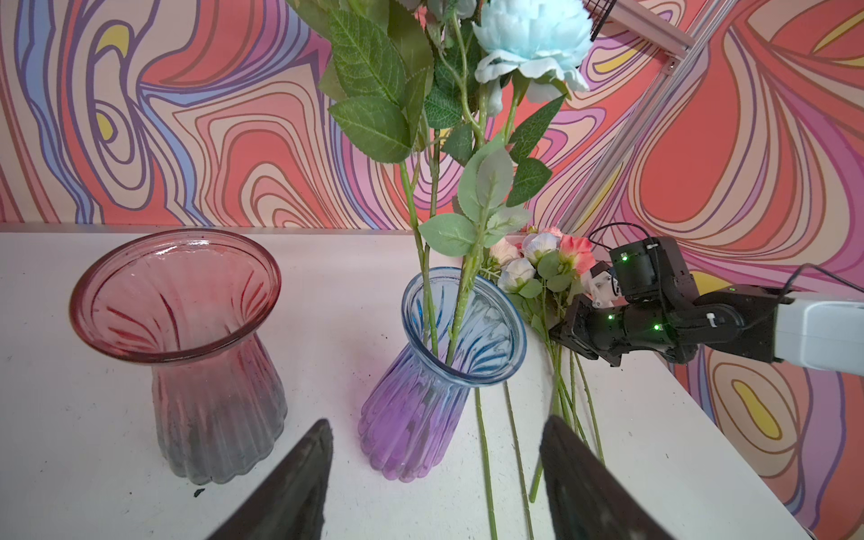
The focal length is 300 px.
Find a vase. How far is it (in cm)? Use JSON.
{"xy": [172, 302], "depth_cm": 21.2}
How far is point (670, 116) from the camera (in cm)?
65.3
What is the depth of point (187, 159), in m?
0.448
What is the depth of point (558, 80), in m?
0.178
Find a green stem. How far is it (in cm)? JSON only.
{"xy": [484, 447], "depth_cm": 38.8}
